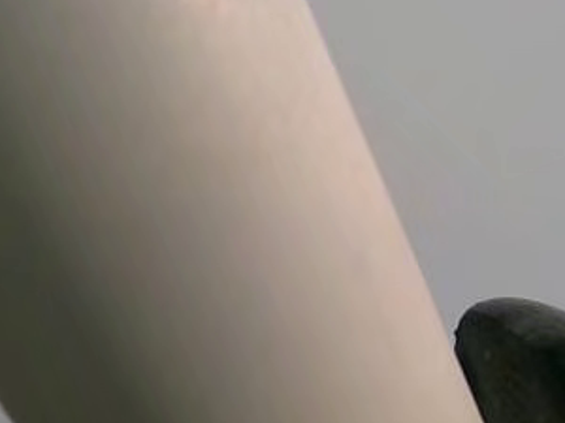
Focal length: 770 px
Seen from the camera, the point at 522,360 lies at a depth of 7.4 centimeters.
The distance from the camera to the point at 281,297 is 5.3 centimeters.
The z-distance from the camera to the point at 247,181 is 5.4 centimeters.
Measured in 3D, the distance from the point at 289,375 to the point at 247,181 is 1.4 centimeters.
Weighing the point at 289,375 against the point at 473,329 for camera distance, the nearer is the point at 289,375.
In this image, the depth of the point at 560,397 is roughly 6.7 centimeters.
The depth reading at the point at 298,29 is 5.9 centimeters.
